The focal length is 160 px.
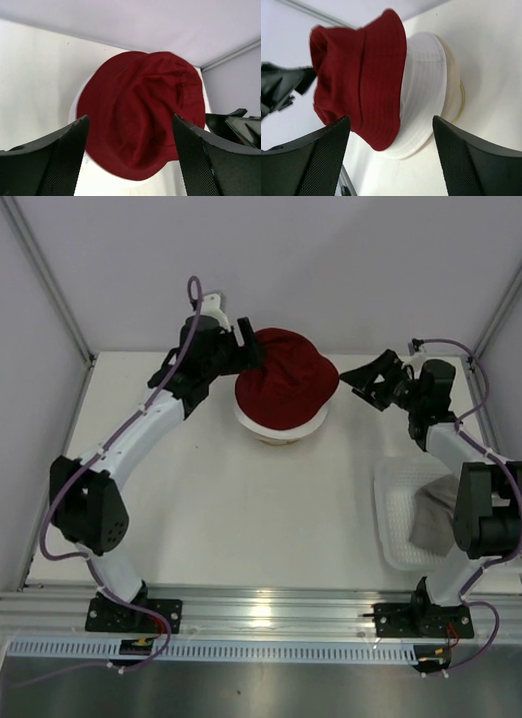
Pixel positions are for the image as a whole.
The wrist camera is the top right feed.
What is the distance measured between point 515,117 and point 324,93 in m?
0.308

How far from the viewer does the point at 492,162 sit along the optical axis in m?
0.060

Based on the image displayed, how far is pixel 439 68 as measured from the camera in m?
0.241

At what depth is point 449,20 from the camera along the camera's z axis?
423mm

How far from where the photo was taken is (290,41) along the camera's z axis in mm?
711

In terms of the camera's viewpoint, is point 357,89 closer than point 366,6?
Yes

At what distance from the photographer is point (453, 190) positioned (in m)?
0.098

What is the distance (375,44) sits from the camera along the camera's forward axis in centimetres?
22.6

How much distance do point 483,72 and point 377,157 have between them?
433 mm

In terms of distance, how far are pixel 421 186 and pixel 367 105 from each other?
0.273 m

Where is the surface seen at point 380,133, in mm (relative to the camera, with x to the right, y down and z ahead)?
(-18, 55, 247)

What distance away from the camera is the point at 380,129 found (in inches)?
9.56

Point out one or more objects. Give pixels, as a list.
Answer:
- gold wire stand (463, 102)

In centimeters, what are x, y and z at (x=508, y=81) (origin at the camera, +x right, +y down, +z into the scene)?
(20.3, -2.8, 27.2)

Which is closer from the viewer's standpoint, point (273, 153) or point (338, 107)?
point (273, 153)

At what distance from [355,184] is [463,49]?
0.637m

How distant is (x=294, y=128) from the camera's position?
2.508 ft
